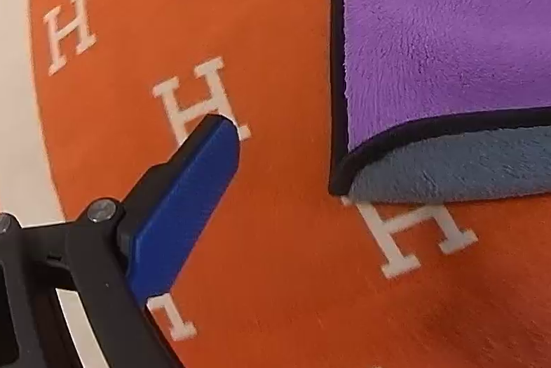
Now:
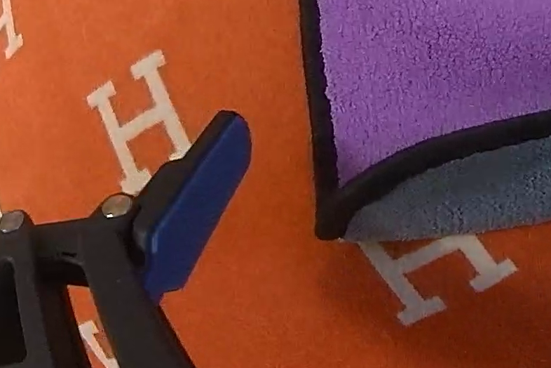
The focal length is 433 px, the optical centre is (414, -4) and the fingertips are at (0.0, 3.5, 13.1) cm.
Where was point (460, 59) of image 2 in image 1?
[440, 75]
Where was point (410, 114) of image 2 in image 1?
[403, 110]
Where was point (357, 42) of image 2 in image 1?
[370, 59]
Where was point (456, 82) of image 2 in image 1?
[437, 91]
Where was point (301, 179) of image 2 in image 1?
[319, 152]
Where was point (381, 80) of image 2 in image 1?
[384, 86]
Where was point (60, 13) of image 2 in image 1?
[132, 22]
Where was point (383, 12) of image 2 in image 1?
[389, 39]
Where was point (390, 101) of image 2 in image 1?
[390, 101]
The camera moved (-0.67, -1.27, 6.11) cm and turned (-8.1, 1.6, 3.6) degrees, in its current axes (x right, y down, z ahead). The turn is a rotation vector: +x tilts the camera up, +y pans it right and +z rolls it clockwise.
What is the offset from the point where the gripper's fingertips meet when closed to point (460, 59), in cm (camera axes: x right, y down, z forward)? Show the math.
In image 1: (440, 75)
Lens distortion: small
With the camera's turn undone = (440, 75) rotated by (8.1, -1.6, -3.6) degrees = (430, 12)
Parallax in y = 12 - 59 = -47 px
Pixels from centre = 12 - (-4) = 16 px
Depth = (focal length * move down - pixels from centre * move ahead) / parallax = (433 * (-1.27) - 16 * 6.11) / (-47) = (-549.91 - 97.76) / (-47) = -647.67 / (-47) = 13.8 cm
Right of the camera = (x - centre x) * depth / focal length = (460 - 414) * 13.8 / 433 = 1.5 cm
Down from the camera = (y - centre y) * depth / focal length = (59 - (-4)) * 13.8 / 433 = 2.0 cm
From the fingertips = (right, down, depth) - fingertips = (1.5, 2.0, 13.8) - (0.0, 3.5, 13.1) = (1.5, -1.5, 0.7) cm
If I closed now, would that point be between the fingertips? maybe
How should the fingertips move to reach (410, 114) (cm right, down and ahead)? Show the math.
In image 1: (403, 110)
Lens distortion: small
With the camera's turn undone = (403, 110) rotated by (8.1, -1.6, -3.6) degrees = (396, 47)
Parallax in y = 47 - 114 = -67 px
Pixels from centre = 47 - (-4) = 51 px
Depth = (focal length * move down - pixels from centre * move ahead) / parallax = (433 * (-1.27) - 51 * 6.11) / (-67) = (-549.91 - 311.61) / (-67) = -861.52 / (-67) = 12.9 cm
Right of the camera = (x - centre x) * depth / focal length = (410 - 414) * 12.9 / 433 = -0.1 cm
Down from the camera = (y - centre y) * depth / focal length = (114 - (-4)) * 12.9 / 433 = 3.5 cm
From the fingertips = (right, down, depth) - fingertips = (-0.1, 3.5, 12.9) - (0.0, 3.5, 13.1) = (-0.1, 0.0, -0.2) cm
If I closed now, would that point be between the fingertips? yes
